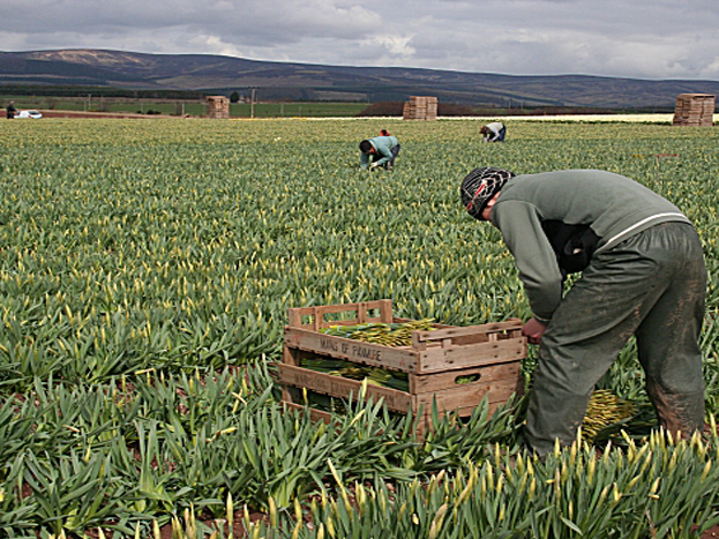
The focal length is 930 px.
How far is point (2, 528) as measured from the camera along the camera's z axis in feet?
10.6

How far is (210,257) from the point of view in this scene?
8.41 meters

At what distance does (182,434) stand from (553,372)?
5.00 ft

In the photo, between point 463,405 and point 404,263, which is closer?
point 463,405

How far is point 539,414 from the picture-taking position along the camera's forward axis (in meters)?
3.81

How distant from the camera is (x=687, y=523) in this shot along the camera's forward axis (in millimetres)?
3057

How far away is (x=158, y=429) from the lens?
4.15m

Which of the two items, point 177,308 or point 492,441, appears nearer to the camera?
point 492,441

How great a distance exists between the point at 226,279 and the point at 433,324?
2621 mm

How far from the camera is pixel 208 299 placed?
614cm

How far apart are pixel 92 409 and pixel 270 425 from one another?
0.76m

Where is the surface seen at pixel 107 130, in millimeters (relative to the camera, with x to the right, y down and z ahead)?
(-10273, -5664, 38537)

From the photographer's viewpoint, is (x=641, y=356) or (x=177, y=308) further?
(x=177, y=308)

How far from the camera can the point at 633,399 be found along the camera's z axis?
15.0 feet

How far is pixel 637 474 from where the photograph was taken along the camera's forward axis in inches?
127

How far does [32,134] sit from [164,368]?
31.2 meters

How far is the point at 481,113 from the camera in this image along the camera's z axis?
71146 millimetres

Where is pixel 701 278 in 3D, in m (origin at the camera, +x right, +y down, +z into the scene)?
(1.42, 0.04, 3.82)

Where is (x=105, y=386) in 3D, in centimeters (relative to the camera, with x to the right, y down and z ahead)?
(-121, 56, 450)

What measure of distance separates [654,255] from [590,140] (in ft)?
101

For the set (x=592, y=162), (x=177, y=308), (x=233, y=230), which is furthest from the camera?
(x=592, y=162)

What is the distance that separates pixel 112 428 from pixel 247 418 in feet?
1.82

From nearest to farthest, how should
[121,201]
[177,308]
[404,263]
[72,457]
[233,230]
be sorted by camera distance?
[72,457], [177,308], [404,263], [233,230], [121,201]
